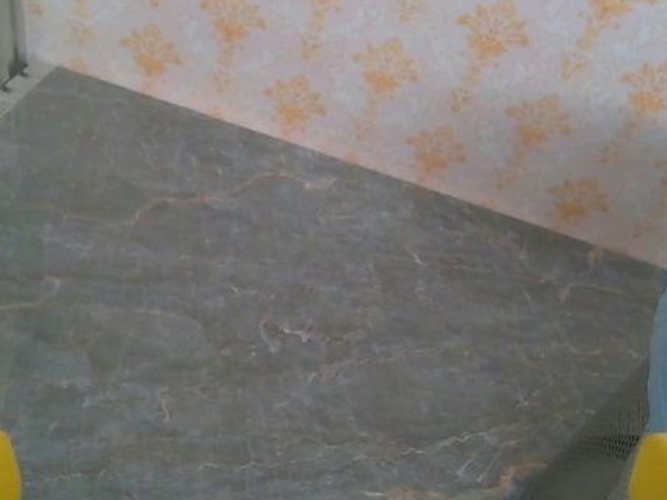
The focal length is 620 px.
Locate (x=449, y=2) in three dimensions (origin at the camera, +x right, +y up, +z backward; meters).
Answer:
(0.093, 0.200, -0.494)

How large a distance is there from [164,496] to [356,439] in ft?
0.402

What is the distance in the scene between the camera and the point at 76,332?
39.4 cm

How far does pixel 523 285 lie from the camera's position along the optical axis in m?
0.544

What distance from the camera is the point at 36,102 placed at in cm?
53.3

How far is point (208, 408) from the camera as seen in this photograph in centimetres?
38.4

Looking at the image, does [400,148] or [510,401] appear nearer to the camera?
[510,401]

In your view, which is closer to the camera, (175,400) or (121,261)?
(175,400)

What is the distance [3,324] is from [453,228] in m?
0.374

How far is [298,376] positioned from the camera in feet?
1.369

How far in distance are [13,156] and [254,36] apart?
0.226m

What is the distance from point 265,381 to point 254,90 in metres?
0.293

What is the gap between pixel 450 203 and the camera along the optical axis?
595 millimetres

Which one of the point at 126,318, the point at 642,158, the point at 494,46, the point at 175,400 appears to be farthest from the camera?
the point at 642,158

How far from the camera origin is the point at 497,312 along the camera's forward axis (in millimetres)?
511

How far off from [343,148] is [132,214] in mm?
219

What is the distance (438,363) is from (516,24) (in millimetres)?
277

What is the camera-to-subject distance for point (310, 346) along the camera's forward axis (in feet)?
1.431

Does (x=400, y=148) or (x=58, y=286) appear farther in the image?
(x=400, y=148)

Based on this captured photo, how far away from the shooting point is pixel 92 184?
484 mm

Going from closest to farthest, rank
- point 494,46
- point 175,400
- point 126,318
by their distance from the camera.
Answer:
point 175,400 < point 126,318 < point 494,46

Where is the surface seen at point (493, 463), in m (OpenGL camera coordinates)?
(0.105, -0.140, -0.414)

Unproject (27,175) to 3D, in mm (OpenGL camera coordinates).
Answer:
(-239, 58, -473)
